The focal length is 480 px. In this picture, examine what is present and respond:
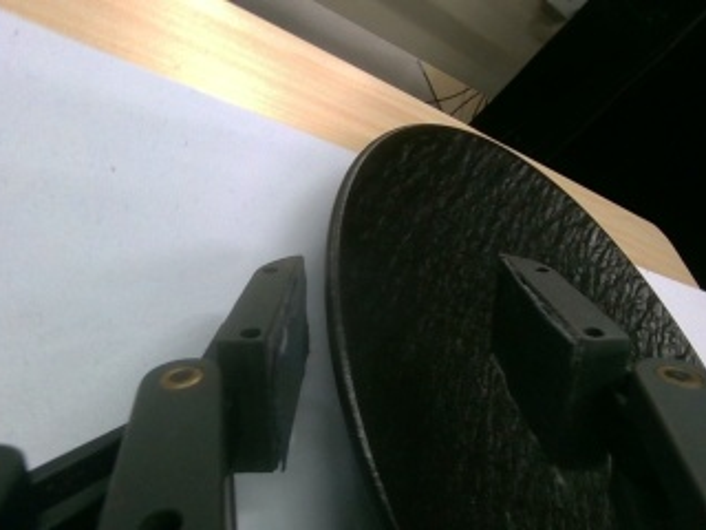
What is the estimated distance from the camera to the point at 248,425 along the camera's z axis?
0.219ft

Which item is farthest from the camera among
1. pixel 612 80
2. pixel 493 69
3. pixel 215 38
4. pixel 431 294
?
pixel 493 69

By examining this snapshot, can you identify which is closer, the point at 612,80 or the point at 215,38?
the point at 215,38

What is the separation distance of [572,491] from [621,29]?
1.296m

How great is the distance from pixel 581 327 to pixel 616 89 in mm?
1386

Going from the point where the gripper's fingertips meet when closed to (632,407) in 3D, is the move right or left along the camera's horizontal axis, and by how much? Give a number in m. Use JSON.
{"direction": "right", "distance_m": 0.028}

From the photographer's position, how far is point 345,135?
22.5cm

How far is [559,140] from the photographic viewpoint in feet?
4.398

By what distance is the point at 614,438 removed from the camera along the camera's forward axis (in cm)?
6.8

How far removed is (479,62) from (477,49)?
6.0 cm

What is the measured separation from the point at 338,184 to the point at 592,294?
12.9 centimetres

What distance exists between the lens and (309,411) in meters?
0.101

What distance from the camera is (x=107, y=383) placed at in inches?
3.45

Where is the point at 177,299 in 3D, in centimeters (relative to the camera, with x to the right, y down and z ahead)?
(-3.8, 0.7, 10.5)

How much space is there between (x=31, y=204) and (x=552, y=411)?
4.11 inches

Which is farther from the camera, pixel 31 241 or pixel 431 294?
pixel 431 294

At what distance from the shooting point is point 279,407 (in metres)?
0.069

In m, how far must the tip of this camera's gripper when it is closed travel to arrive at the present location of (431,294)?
0.033

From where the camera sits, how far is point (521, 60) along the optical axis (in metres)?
1.617

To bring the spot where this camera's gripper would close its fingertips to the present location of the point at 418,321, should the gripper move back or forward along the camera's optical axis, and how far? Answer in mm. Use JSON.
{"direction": "forward", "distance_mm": 20}

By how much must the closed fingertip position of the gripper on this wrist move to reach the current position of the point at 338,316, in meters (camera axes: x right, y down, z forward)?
(-0.013, 0.002, -0.028)

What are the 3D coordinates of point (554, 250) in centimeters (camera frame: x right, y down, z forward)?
(8.9, -0.6, 21.0)

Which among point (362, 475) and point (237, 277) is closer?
point (362, 475)

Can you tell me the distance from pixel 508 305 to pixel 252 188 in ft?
0.259

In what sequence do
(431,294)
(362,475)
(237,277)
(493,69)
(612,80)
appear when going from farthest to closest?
(493,69)
(612,80)
(431,294)
(237,277)
(362,475)

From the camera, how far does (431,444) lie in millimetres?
103

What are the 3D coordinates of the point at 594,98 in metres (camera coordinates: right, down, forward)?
(0.630, -0.434, 1.238)
